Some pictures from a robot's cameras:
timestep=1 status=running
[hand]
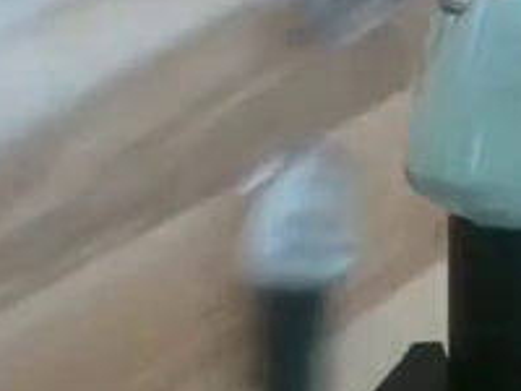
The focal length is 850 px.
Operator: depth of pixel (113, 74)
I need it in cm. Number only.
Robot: 20.6
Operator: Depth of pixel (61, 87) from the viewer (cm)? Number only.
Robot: 20.3
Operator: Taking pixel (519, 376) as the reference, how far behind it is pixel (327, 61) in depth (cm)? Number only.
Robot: 13.3
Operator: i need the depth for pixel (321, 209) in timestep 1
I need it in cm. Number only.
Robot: 21.8
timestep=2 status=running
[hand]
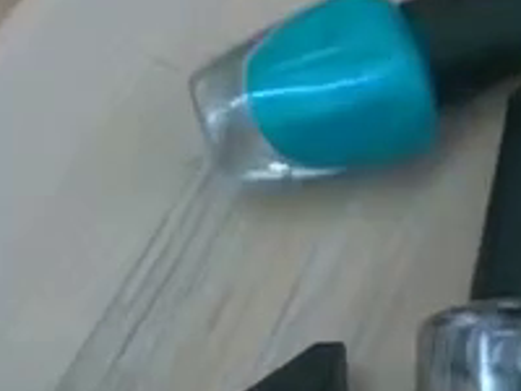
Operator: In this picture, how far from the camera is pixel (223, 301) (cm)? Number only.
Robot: 11.9
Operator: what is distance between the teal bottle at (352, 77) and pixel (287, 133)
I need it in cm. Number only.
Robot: 1.2
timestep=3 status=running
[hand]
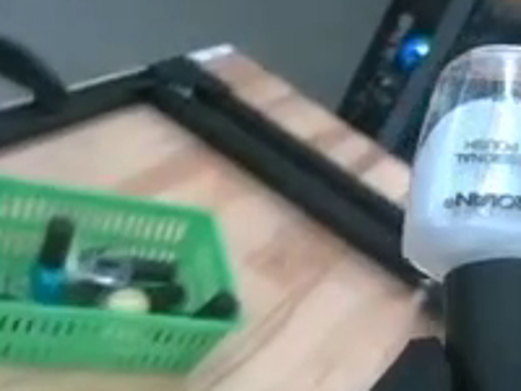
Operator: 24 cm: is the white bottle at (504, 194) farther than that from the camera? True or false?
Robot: False.
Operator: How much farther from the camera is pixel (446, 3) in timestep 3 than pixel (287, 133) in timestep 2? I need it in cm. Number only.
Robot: 251.2
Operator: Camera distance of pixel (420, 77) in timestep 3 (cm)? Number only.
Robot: 216.9
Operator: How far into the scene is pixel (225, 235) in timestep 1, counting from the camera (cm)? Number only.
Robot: 21.1
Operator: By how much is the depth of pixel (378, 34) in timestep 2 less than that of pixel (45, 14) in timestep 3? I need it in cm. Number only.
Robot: 270.9
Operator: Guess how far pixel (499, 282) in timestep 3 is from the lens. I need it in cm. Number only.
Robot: 10.0
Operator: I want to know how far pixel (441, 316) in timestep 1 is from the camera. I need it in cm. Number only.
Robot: 22.6
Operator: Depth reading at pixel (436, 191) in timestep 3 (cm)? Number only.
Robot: 10.8
